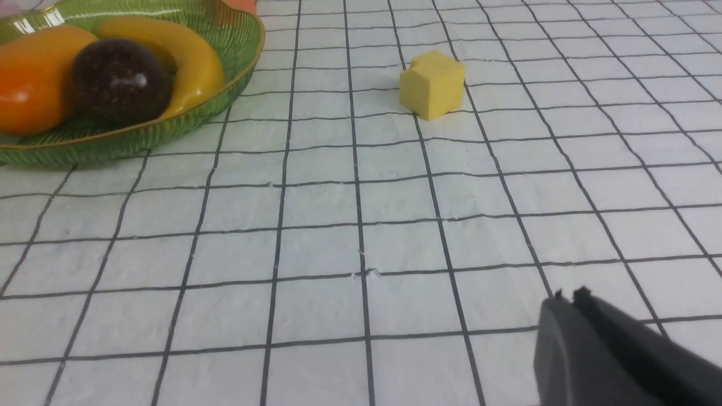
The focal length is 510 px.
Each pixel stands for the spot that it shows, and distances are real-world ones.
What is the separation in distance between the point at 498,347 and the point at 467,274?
45 millimetres

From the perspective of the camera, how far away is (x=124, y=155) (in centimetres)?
35.4

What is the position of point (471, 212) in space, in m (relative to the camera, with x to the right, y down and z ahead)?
(0.060, 0.000, 0.307)

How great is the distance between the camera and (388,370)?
0.763ft

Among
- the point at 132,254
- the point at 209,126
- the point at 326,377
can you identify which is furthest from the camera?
the point at 209,126

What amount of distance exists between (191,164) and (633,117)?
31.6 centimetres

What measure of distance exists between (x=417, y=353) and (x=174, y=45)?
0.31 metres

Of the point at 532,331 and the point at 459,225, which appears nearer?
the point at 532,331

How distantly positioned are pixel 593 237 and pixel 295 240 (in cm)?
16.8

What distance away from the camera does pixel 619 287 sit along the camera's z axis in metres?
0.26

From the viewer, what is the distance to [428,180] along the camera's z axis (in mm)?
330

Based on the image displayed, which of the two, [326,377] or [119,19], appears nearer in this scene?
[326,377]

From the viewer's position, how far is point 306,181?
0.33m

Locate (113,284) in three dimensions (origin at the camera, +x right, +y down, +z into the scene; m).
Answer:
(-0.139, 0.039, 0.276)

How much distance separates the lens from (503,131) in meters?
0.37

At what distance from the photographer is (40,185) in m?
0.34

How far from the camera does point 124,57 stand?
345mm

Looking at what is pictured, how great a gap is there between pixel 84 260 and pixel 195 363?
104 mm

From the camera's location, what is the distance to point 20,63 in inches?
13.40

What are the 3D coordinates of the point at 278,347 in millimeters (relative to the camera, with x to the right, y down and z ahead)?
(-44, 64, 243)

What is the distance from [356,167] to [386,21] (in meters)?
0.23

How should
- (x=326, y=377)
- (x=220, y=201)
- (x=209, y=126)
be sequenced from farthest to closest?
(x=209, y=126) → (x=220, y=201) → (x=326, y=377)

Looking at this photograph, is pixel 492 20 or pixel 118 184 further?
pixel 492 20
